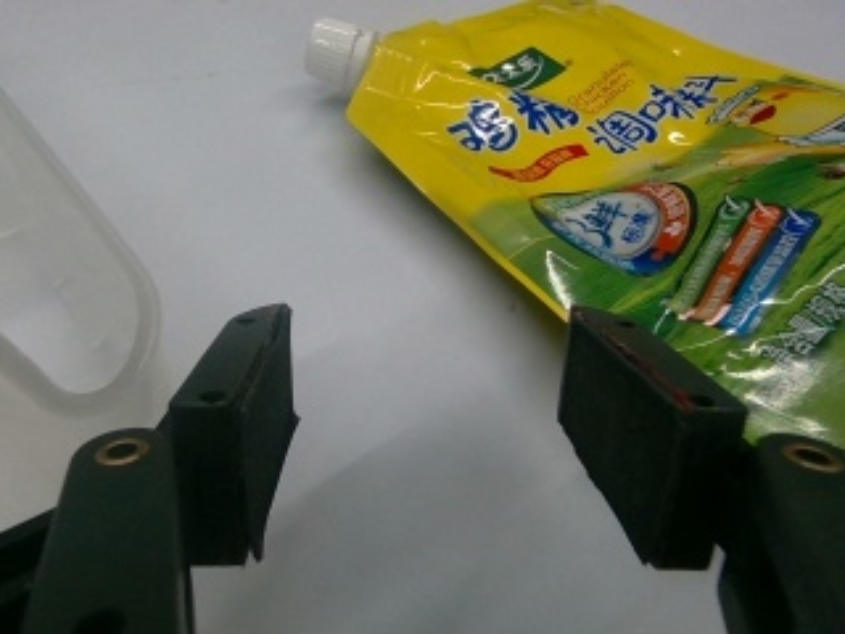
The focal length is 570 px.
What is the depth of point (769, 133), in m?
0.158
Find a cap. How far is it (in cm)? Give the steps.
Position in the image: (339, 46)
Edges: (310, 39), (365, 64)
Span in pixels = √((365 - 310)² + (64 - 39)²) = 60 px
Physical span ≈ 2.0 cm
Depth = focal length · physical span / span in pixels = 570 · 2.0 / 60 = 19.0 cm
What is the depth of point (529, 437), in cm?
12.1
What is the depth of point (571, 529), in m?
0.109
